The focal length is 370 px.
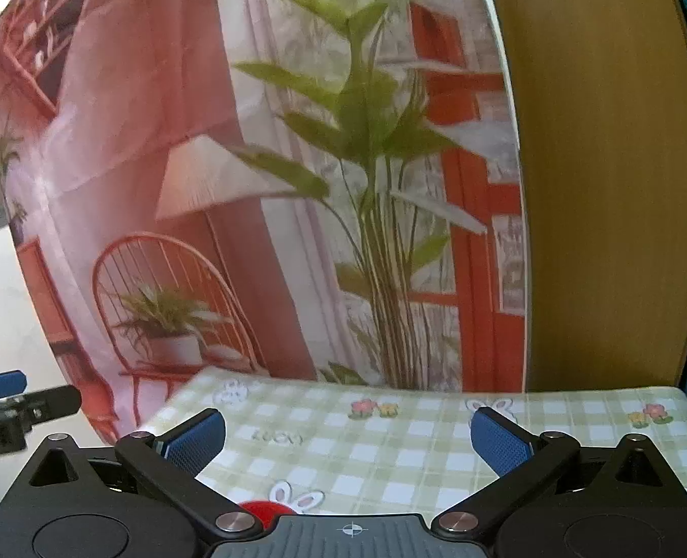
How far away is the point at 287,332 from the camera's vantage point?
0.726 meters

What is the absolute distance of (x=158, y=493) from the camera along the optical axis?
0.061 meters

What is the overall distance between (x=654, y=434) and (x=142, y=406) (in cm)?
116.9

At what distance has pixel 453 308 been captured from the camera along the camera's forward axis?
1.918 ft

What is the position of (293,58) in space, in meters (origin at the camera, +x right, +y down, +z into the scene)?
(-0.075, -0.335, 0.503)

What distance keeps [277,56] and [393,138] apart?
0.729ft

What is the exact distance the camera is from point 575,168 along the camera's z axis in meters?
0.484

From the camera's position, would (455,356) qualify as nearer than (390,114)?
No

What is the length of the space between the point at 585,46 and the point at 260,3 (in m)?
0.494

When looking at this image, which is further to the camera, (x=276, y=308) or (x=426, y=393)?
(x=276, y=308)

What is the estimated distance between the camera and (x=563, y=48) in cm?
42.3

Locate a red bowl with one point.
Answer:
(262, 508)

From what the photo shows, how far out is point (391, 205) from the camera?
0.555m

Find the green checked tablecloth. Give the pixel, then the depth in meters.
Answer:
(416, 455), 0.470 meters

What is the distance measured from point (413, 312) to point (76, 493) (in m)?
0.585

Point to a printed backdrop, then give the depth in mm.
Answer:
(274, 221), 619 mm

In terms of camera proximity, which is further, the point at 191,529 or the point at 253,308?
the point at 253,308

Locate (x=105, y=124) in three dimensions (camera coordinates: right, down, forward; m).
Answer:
(-0.477, -0.328, 0.620)

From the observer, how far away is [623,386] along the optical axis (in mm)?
528

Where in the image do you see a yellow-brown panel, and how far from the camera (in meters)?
[604,195], 0.473 meters

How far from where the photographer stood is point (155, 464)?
70mm
